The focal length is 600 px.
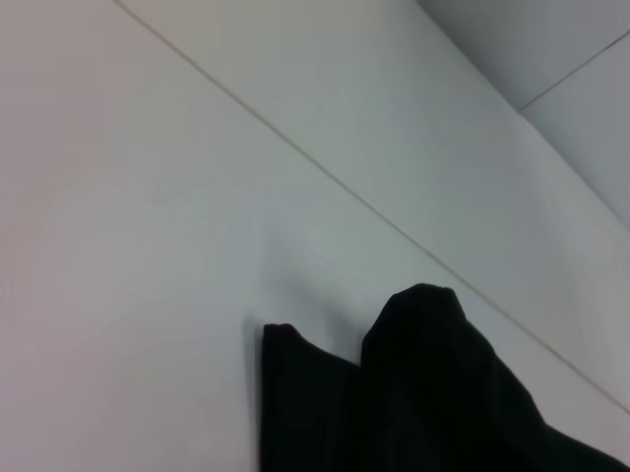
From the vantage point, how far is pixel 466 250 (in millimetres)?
462

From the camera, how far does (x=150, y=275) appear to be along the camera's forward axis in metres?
0.215

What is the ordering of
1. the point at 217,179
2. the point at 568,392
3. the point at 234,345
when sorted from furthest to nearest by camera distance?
the point at 568,392 → the point at 217,179 → the point at 234,345

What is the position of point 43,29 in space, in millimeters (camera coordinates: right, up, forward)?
(-108, 86, 247)

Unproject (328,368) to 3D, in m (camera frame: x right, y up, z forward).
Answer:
(0.008, -0.054, 0.253)

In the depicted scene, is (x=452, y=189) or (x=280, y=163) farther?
(x=452, y=189)

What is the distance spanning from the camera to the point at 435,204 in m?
0.470

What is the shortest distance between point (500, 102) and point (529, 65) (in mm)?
99

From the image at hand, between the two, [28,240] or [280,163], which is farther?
[280,163]

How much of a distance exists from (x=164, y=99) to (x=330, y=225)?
109mm

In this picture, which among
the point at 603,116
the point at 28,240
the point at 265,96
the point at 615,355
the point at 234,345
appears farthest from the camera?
the point at 603,116

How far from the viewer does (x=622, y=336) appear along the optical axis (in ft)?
2.164

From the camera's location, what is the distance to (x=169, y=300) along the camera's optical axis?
215 millimetres

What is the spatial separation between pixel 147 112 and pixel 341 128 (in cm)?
17.9

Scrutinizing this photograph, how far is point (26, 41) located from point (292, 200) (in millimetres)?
142

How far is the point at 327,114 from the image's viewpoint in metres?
0.413

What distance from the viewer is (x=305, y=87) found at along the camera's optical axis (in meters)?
0.412

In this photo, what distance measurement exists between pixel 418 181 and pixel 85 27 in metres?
0.280

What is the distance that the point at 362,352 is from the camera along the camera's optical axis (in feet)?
0.915

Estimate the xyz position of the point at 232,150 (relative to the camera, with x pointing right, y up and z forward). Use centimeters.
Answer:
(-3.8, 4.5, 30.0)

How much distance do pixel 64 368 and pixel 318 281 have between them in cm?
14.1

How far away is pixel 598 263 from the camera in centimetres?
77.6
